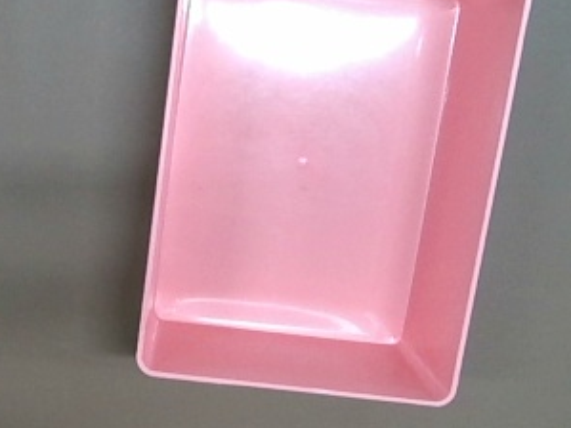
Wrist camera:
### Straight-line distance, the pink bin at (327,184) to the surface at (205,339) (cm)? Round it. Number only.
17

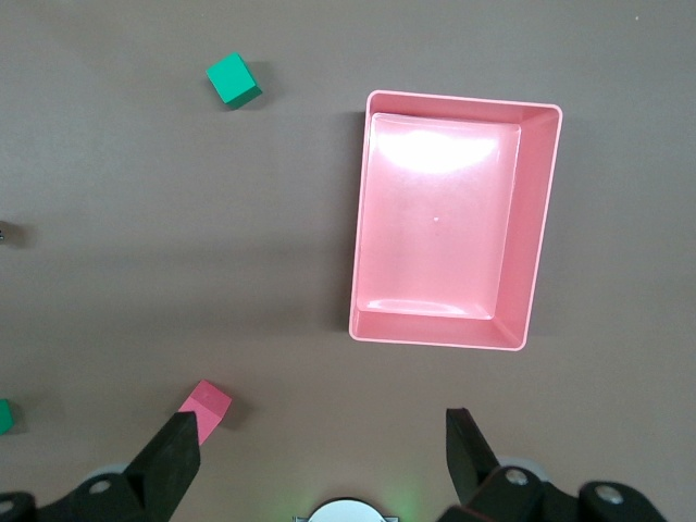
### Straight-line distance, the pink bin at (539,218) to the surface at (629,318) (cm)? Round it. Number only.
27

